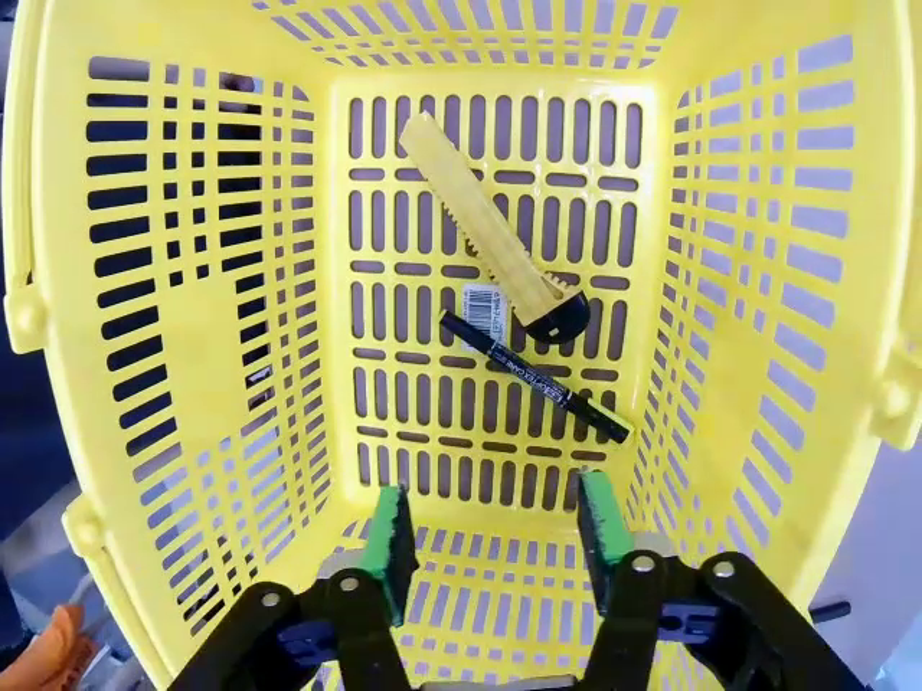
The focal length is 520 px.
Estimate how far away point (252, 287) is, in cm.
23.8
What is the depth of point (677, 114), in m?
0.22
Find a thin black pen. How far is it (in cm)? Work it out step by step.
Location: (533, 377)
Edge pixels: (444, 316), (626, 437)
Size in pixels = √((626 − 444)² + (437 − 316)²) = 219 px
Physical size ≈ 12.6 cm
Distance from the camera = focal length × physical size / size in pixels = 520 × 12.6 / 219 = 29.9 cm
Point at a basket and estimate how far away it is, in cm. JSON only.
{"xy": [189, 360], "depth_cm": 20.2}
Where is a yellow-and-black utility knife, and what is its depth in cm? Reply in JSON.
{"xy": [484, 229], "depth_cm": 26.5}
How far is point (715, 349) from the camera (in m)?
0.19
